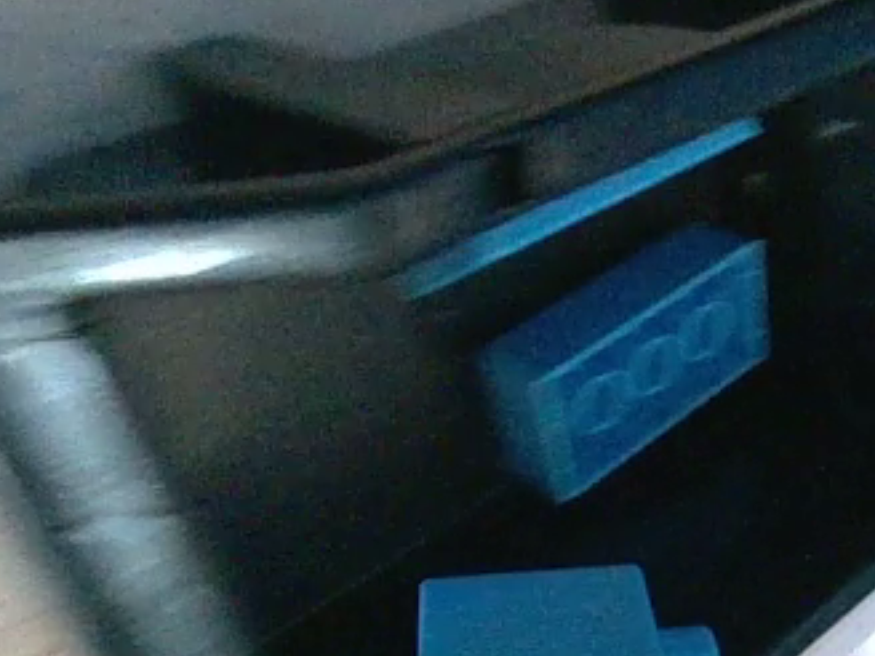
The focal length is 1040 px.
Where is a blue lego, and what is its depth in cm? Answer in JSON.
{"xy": [596, 377], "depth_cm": 20.9}
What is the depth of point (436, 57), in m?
0.172
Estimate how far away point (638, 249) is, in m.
0.229
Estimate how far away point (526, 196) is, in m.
0.113
